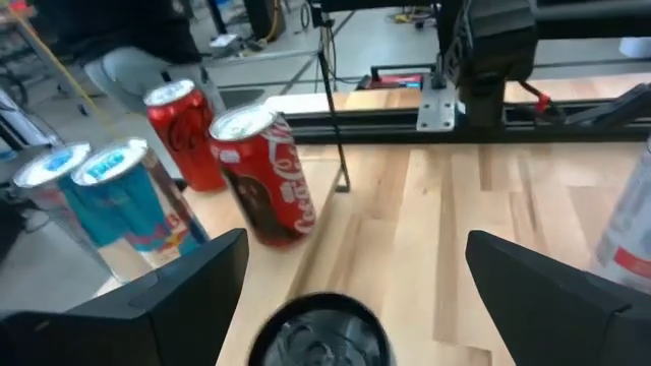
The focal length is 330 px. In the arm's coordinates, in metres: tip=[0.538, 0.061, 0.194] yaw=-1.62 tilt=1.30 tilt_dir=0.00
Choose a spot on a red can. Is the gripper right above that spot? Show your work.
Red can: pixel (254, 147)
Where the gripper would land: (371, 305)
Offset right in the image ~ -0.072 m
Offset up in the image ~ 0.136 m
Image right, in the arm's axes = (cos(yaw), sin(yaw)) = (cos(-1.62), sin(-1.62)) = (-0.049, -0.999)
Image up, in the arm's axes = (-sin(yaw), cos(yaw)) = (0.999, -0.049)
Move = offset right * image right + offset up * image up = -0.072 * (-0.049, -0.999) + 0.136 * (0.999, -0.049) = (0.139, 0.065) m
Target = tip + move = (0.538, 0.061) + (0.139, 0.065) = (0.677, 0.126) m
Length of the move = sqrt(0.139**2 + 0.065**2) = 0.153 m
Lined up (within 0.02 m)? 0.153 >= 0.02, so no
